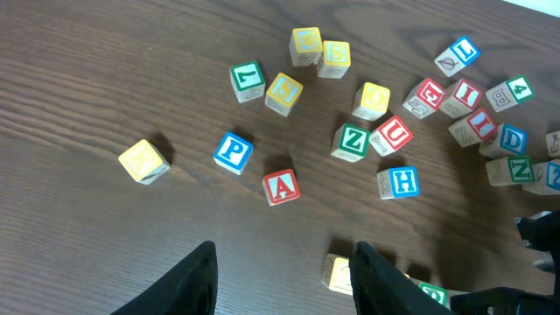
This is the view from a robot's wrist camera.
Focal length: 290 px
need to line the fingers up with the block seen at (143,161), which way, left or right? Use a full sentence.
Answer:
The lateral correction needed for the block seen at (143,161) is to the left.
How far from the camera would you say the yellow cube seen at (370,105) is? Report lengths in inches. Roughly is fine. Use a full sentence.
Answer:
The yellow cube seen at (370,105) sits 12 inches from the camera.
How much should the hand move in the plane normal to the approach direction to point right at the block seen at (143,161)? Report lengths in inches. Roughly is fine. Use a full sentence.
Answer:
The sideways and vertical offset from the gripper's axis to the block seen at (143,161) is 5 inches to the left and 2 inches down.
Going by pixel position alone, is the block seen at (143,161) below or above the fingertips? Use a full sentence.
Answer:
The block seen at (143,161) appears above the fingertips in the photo.
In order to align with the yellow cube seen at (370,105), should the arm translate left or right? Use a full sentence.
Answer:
For alignment with the yellow cube seen at (370,105), the direction of travel is right.
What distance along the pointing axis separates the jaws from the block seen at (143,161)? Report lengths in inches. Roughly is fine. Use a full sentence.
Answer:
The axial distance from the jaws to the block seen at (143,161) is 7 inches.
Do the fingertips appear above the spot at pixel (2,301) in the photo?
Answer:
Yes.
